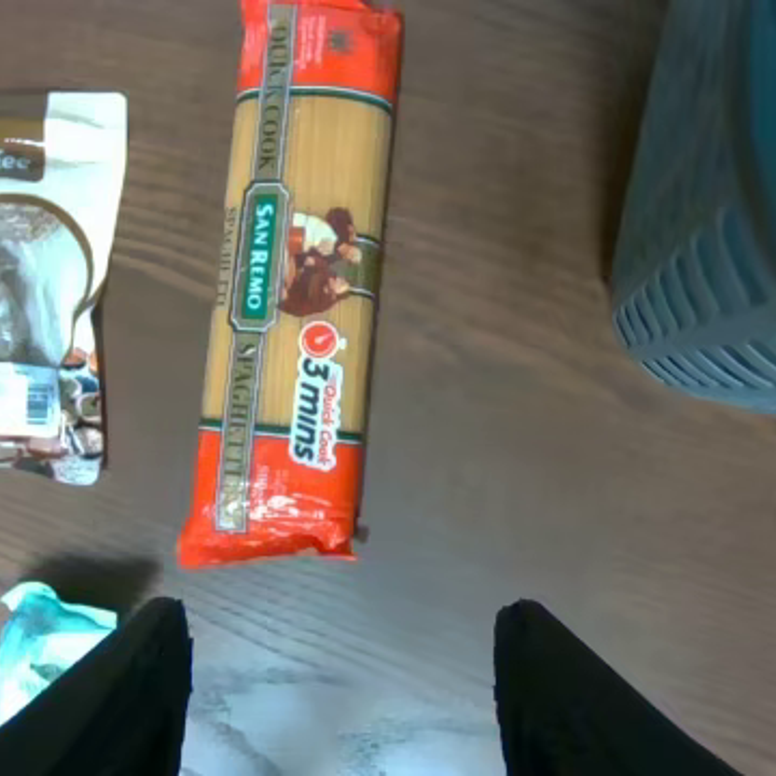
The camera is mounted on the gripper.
### you're the gripper. is the spaghetti packet located at [281, 434] less than 20 centimeters from your fingertips? Write 1 for yes and 0 for no.
0

